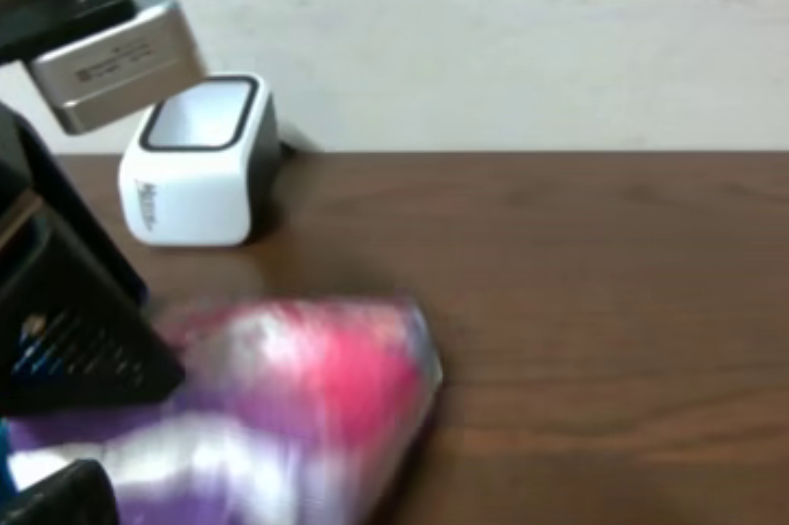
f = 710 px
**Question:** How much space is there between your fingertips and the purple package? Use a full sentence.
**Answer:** The purple package sits 16.7 cm from the gripper's fingertips.

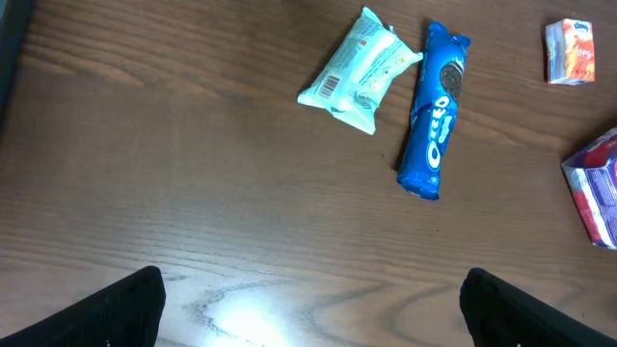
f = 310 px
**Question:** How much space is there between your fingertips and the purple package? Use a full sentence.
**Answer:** The purple package sits 43.3 cm from the gripper's fingertips.

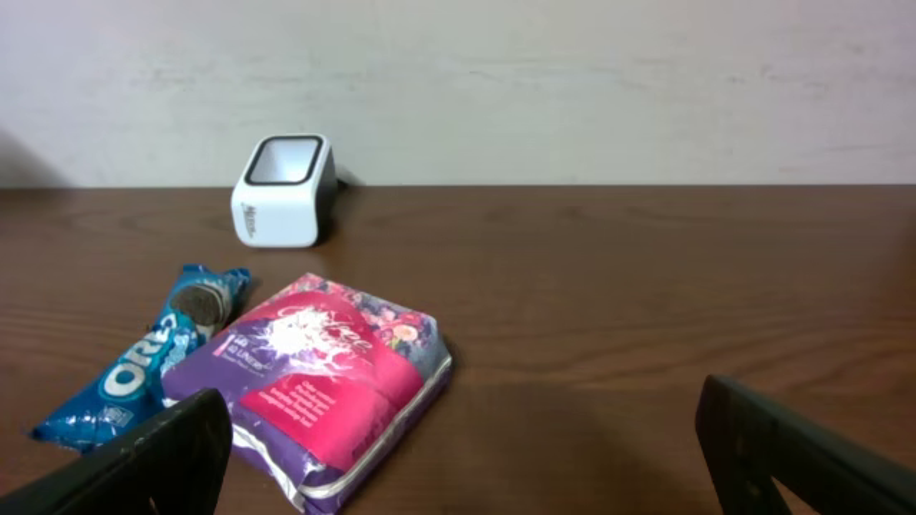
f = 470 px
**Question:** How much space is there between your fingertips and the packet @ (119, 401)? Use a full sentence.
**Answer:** The packet @ (119, 401) sits 27.5 cm from the gripper's fingertips.

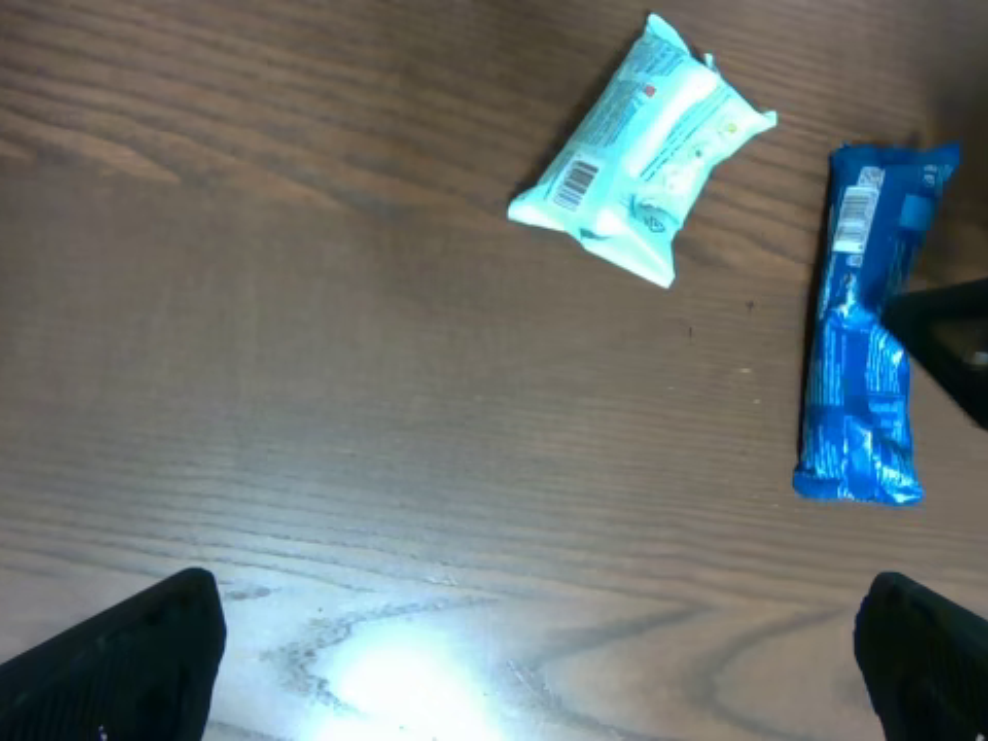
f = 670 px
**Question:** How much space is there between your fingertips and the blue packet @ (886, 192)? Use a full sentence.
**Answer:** The blue packet @ (886, 192) sits 33.0 cm from the gripper's fingertips.

